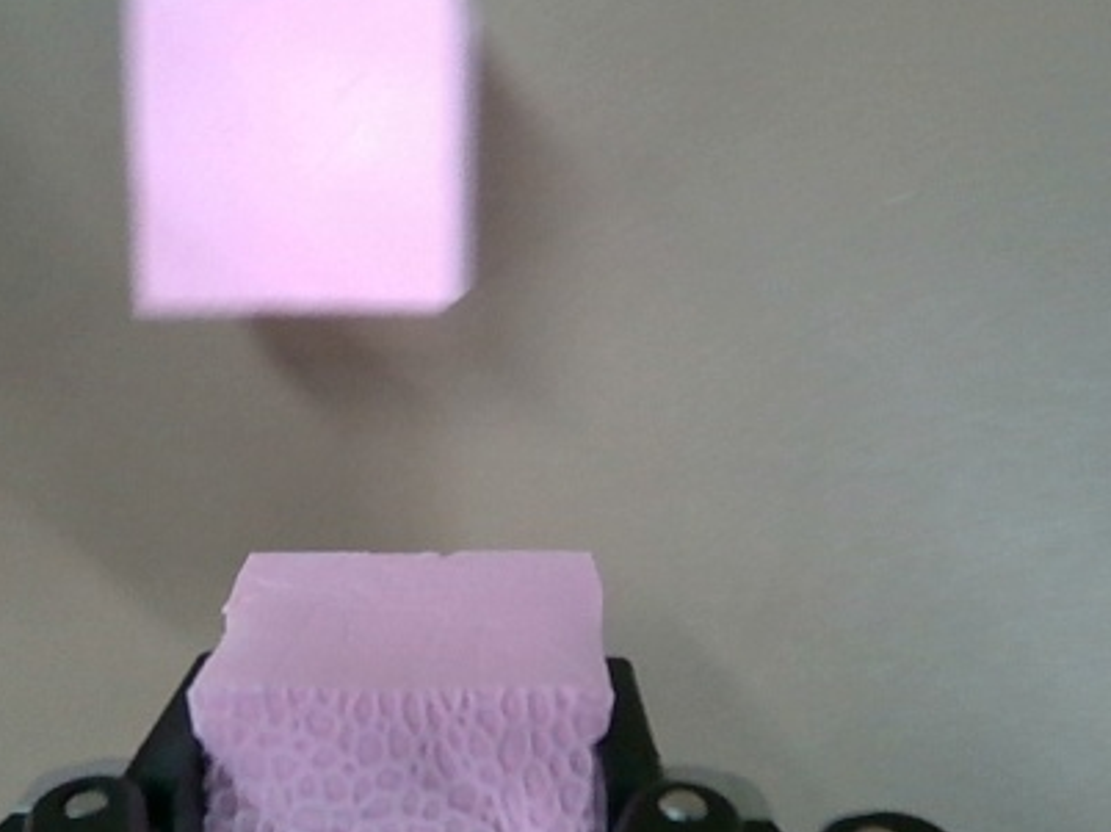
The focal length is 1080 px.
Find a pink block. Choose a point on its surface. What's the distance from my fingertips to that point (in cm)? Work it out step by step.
Where the fingertips would meet: at (411, 751), depth ≈ 16.4 cm
Pink block: at (299, 92), depth ≈ 19.4 cm
Forward = object depth - fingertip depth = 19.4 - 16.4 = 3.0 cm
Right of the fingertips ≈ -2.2 cm
Down from the fingertips ≈ -10.8 cm
Straight-line distance = sqrt(forward^2 + right^2 + down^2) = sqrt(3.0^2 + (-2.2)^2 + (-10.8)^2) = 11.4 cm
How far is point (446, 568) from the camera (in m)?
0.177
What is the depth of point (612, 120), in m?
0.251
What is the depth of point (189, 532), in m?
0.267
